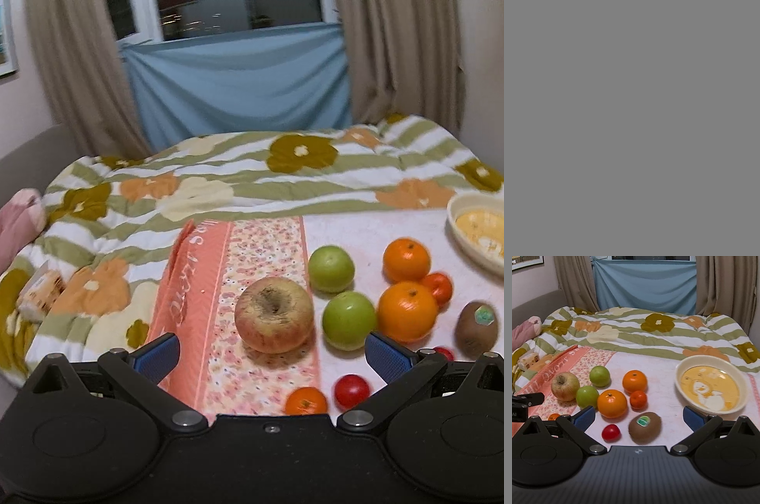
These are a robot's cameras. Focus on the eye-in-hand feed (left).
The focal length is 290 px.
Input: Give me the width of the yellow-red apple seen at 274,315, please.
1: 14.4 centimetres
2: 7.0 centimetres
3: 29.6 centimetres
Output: 2
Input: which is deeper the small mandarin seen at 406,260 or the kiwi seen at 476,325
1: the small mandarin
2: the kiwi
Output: 1
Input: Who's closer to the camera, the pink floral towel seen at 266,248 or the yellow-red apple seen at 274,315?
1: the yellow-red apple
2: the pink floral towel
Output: 1
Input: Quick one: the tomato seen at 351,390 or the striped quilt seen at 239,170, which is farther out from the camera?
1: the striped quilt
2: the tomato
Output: 1
